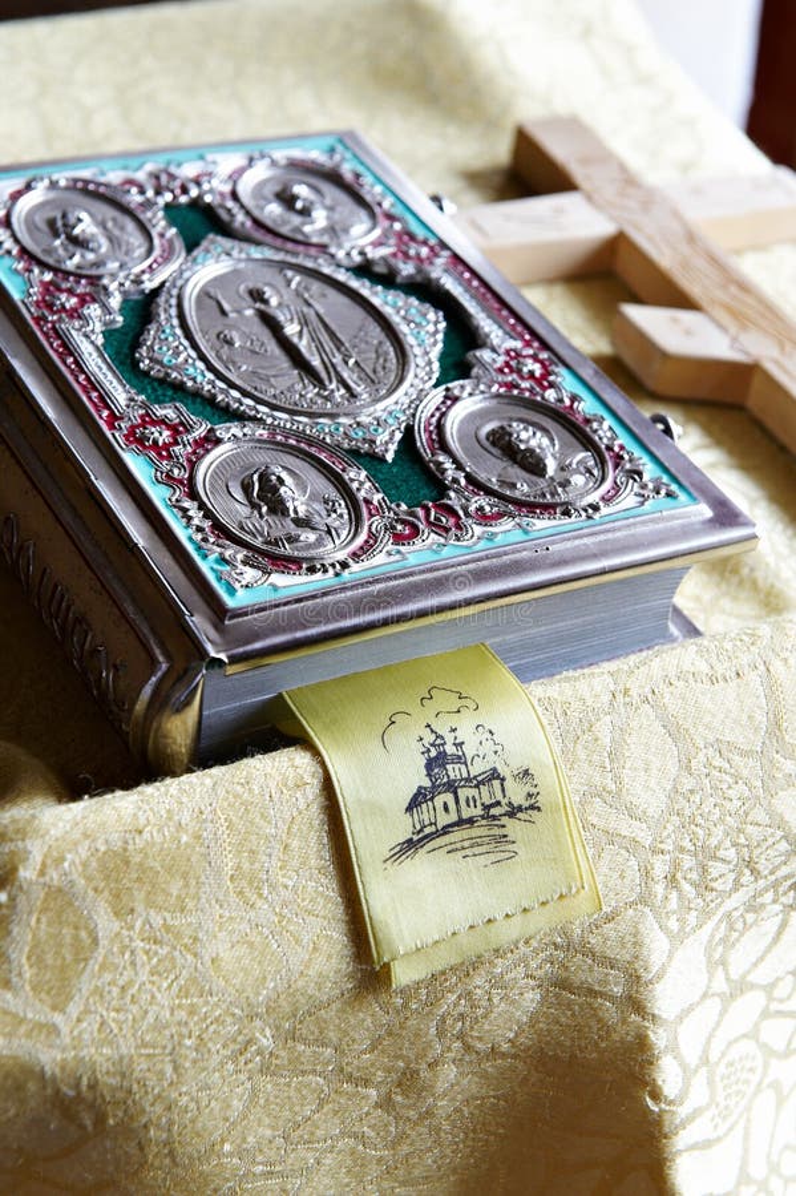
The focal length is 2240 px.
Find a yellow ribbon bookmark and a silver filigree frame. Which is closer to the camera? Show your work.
Yellow ribbon bookmark: pixel (448, 807), depth ≈ 54.2 cm
Silver filigree frame: pixel (334, 429), depth ≈ 60.1 cm
Comparison: 54.2 < 60.1
Closer to the camera: yellow ribbon bookmark
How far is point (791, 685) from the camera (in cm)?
58.8
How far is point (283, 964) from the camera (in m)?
0.53
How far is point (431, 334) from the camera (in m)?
0.65
